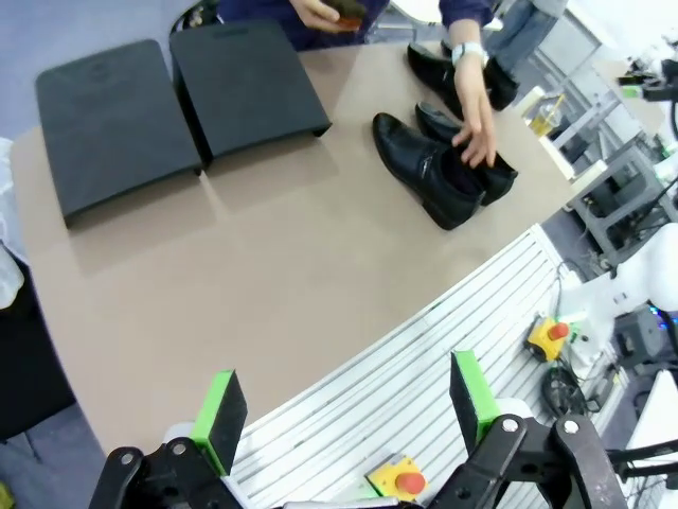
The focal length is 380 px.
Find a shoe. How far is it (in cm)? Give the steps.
Pixel: (427, 164)
Endpoints: (404, 183), (448, 144)
Apparent span = √((448 − 404)² + (183 − 144)²) = 59 px
Physical span ≈ 10.8 cm
Distance = focal length × physical span / apparent span = 380 × 10.8 / 59 = 69.6 cm
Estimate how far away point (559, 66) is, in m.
3.097
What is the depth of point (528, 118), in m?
1.376
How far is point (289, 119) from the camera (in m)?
0.586
